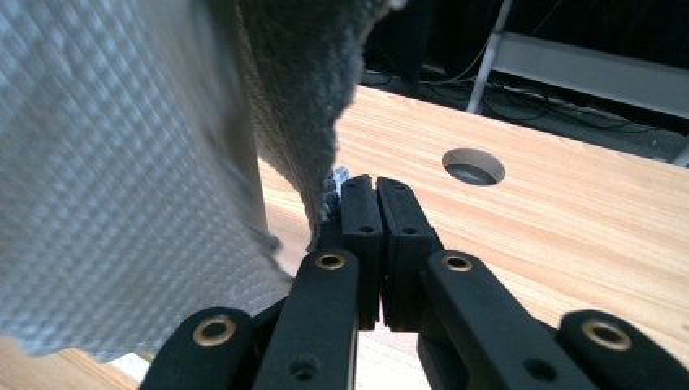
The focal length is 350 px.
Question: Along the optical axis, what's the offset from pixel [407, 280] to pixel [567, 125], in centimetres? Just the number.
Answer: 149.8

Question: Seen from the camera, which is farther off, pixel [439, 366] or pixel [421, 49]?
Answer: pixel [421, 49]

Question: Estimate how far from the lens pixel [608, 265] is. [centimetres] Just the number.
Answer: 21.7

Question: Tell me if pixel [498, 288] is farther away than pixel [379, 338].
Answer: no

